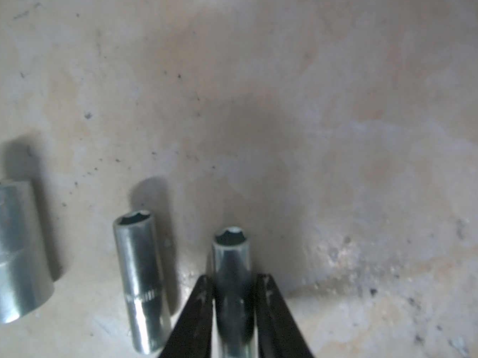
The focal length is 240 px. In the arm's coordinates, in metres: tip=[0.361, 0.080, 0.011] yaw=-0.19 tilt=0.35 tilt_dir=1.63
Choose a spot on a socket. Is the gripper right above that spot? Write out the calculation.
Socket: at (232, 258)
Spot straight below the gripper: (227, 288)
Error right in the picture ≈ 0.003 m
Error up in the picture ≈ 0.018 m
Picture right, in the arm's axes = (cos(yaw), sin(yaw)) = (cos(-0.19), sin(-0.19)) = (0.982, -0.189)
Picture up, in the arm's axes = (-sin(yaw), cos(yaw)) = (0.189, 0.982)
Move = error right * picture right + error up * picture up = 0.003 * (0.982, -0.189) + 0.018 * (0.189, 0.982) = (0.006, 0.017) m
New position = tip + move = (0.361, 0.080) + (0.006, 0.017) = (0.367, 0.097) m
Distance to move = sqrt(0.006^2 + 0.017^2) = 0.018 m
Lined up (within 0.02 m)? 0.018 < 0.02, so yes
